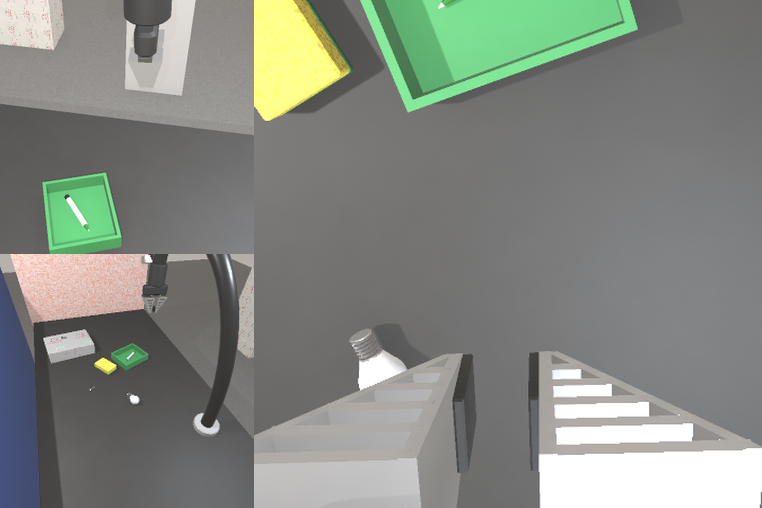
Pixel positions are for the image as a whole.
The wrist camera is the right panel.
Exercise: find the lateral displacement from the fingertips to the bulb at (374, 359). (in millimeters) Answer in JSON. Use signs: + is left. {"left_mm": 105}
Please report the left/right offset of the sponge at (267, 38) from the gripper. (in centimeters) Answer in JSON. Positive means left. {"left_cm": 14.6}
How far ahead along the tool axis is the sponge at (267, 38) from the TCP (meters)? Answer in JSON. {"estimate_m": 0.265}
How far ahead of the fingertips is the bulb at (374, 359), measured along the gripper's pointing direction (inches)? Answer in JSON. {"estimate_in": 10.9}
